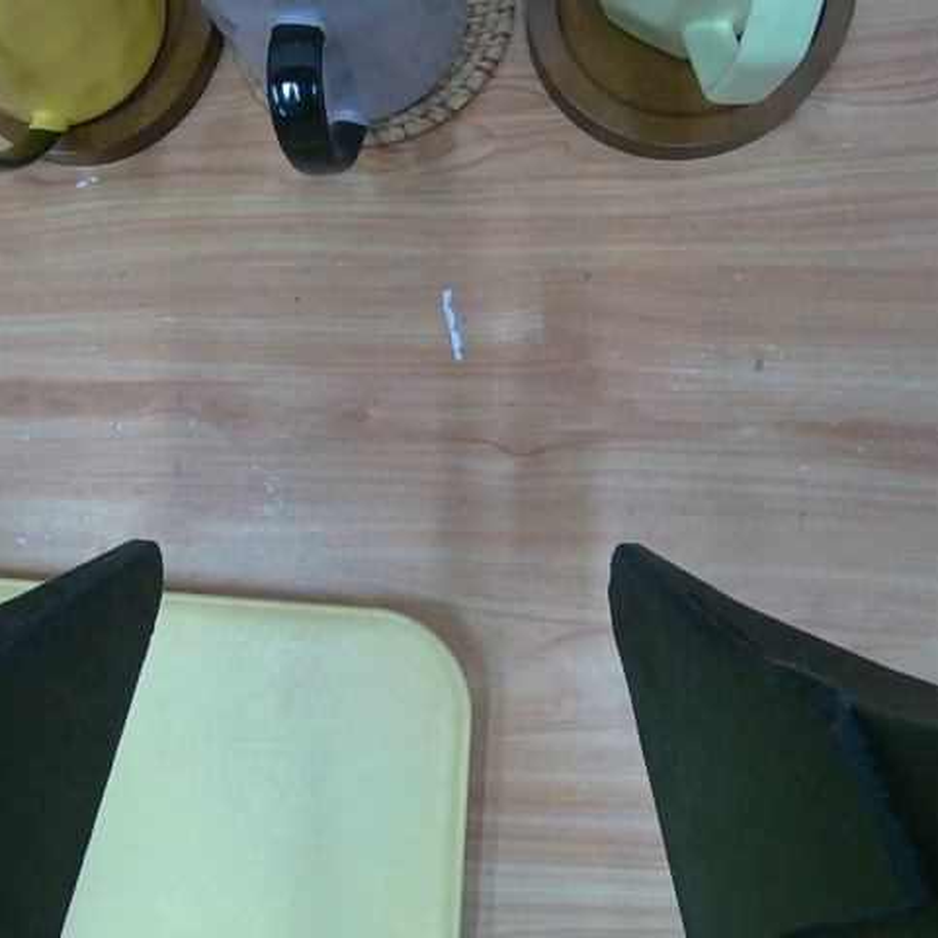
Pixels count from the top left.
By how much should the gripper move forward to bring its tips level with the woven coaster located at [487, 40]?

8.4 inches

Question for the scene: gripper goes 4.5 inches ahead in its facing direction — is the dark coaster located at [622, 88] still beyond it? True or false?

true

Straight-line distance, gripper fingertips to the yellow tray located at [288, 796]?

6.5 inches

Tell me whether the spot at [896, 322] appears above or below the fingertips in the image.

above

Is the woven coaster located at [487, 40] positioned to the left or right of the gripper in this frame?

right

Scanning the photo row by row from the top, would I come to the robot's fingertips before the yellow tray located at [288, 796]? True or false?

true

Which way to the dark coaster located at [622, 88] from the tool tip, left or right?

right

